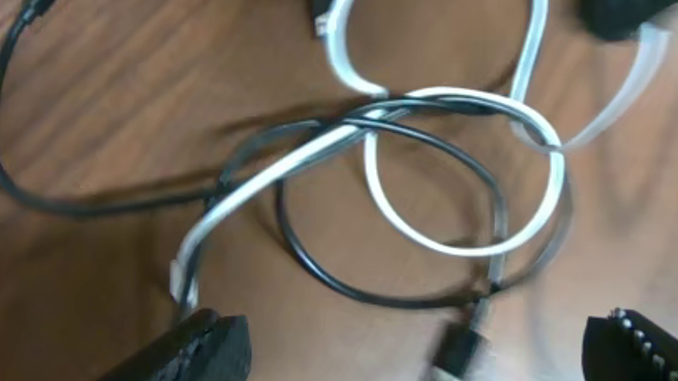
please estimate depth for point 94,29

27.2 cm

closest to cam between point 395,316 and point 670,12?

Point 670,12

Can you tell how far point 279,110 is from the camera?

26.8 cm

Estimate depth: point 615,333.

9.0 cm

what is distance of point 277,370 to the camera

23.5 cm

